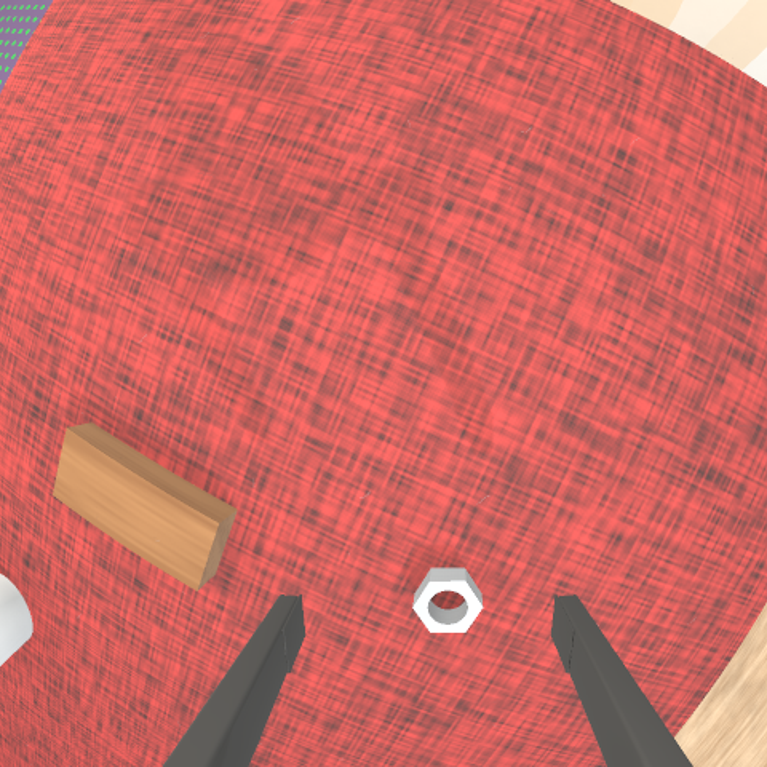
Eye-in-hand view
### Do you know how far the fingertips are from the nut @ (448, 615)? [cm] Answer in JSON.
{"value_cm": 6.3}

### From the hand camera, give the block @ (143, 505)'s vertical offset from the gripper centerline. [cm] Answer in JSON. Use signs: + is down.
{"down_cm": -1.8}

### Sideways move to line up with the block @ (143, 505), please. [cm] Answer in JSON. Positive means left.
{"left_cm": 12.6}

### Compute the distance along the gripper's forward axis from the finger tips to the block @ (143, 505). [cm] Answer in JSON.
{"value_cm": 4.7}

### Up or down in my own frame, to aim at the spot at pixel (165, 686)? Answer in JSON.
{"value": "down"}

